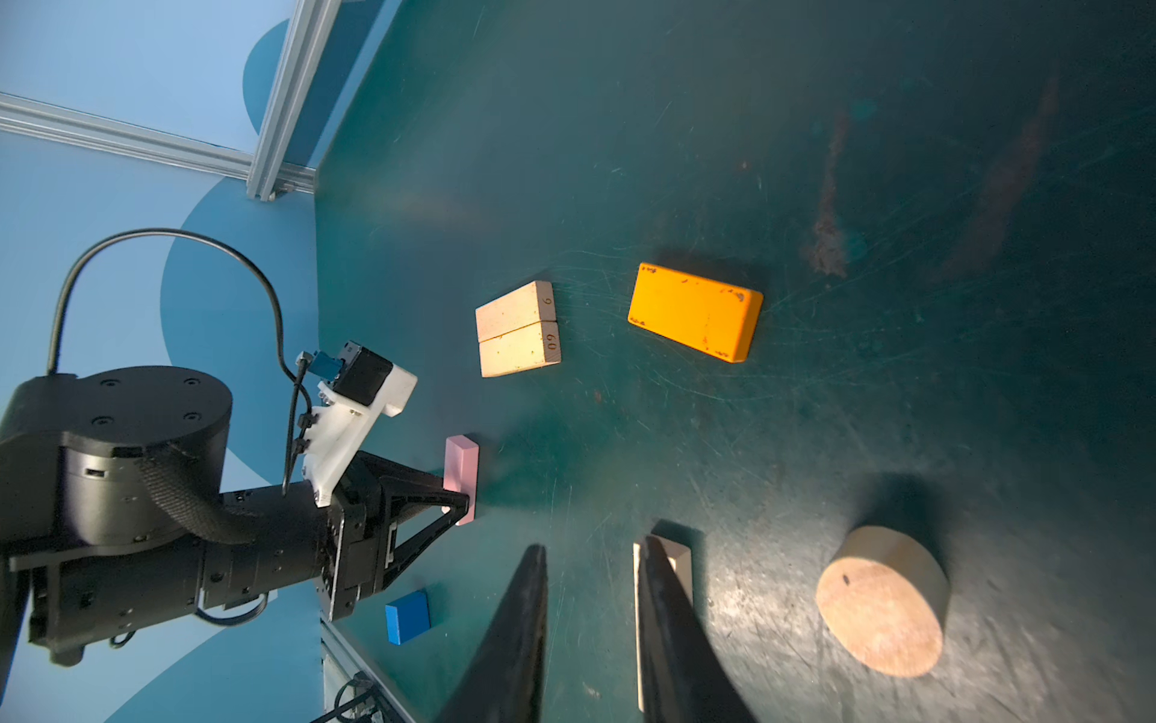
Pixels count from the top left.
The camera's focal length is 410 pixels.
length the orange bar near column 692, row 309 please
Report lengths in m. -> around 0.057 m
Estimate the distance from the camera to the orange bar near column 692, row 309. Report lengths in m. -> around 0.177 m
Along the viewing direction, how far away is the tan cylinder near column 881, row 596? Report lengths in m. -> around 0.116 m
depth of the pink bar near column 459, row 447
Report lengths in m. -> around 0.329 m
